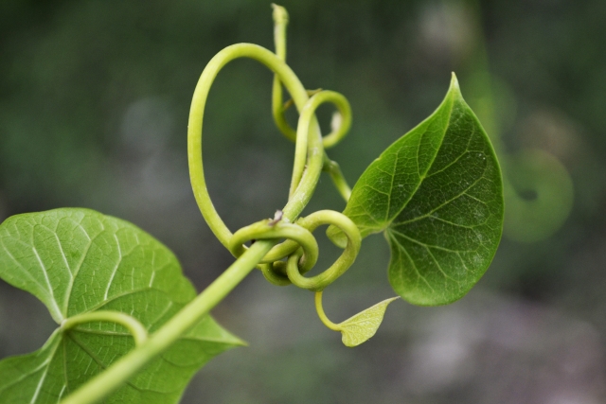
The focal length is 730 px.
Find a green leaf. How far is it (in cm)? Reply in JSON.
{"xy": [433, 204], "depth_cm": 18.5}
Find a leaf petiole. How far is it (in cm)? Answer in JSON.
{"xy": [109, 318], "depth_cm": 14.7}
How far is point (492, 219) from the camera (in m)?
0.174
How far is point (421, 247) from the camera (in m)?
0.193
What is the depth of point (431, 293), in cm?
18.9
